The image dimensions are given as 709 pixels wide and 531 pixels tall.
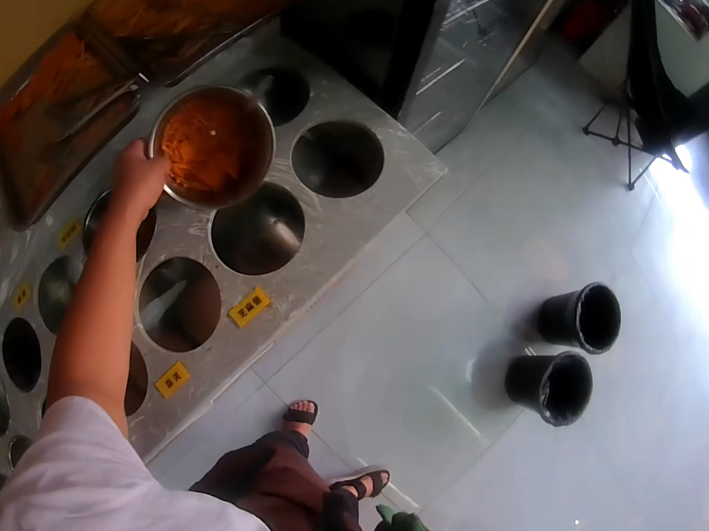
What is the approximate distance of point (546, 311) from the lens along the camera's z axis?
126.3cm

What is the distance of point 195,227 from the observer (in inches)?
20.36

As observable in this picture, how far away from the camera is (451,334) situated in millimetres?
1273

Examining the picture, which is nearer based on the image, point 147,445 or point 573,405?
point 147,445

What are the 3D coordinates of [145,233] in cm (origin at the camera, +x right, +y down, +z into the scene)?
(-33.6, -5.5, 51.4)

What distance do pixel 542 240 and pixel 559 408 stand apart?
26.97 inches

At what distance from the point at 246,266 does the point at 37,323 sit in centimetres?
45.5

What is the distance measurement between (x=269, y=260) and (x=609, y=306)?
1.173 meters

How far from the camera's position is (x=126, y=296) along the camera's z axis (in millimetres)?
314

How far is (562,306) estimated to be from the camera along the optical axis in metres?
1.179

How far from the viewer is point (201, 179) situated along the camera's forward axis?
47.2 centimetres

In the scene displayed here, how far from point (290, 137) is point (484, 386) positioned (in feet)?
3.755

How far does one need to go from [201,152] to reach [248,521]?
1.466 ft

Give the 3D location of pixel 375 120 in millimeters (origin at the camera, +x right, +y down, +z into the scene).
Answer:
(37, -245, 574)

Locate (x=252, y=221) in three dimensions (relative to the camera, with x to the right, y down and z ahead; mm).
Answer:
(-218, -95, 753)

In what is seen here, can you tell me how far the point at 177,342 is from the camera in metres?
0.624

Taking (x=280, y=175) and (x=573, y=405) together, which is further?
(x=573, y=405)

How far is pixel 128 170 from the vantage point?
13.20 inches

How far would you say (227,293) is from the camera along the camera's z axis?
1.663 feet

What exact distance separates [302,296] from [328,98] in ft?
1.122
